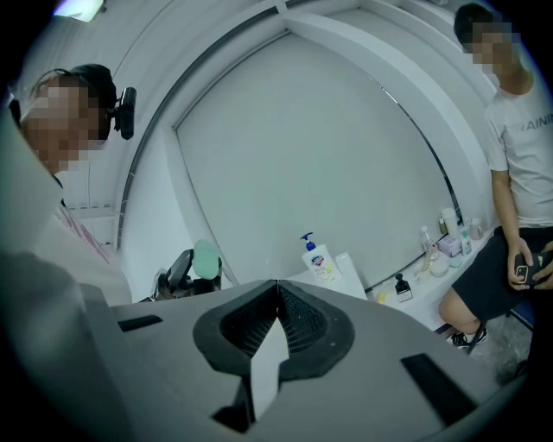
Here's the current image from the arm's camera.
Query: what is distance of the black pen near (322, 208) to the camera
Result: No black pen in view, so I can't say.
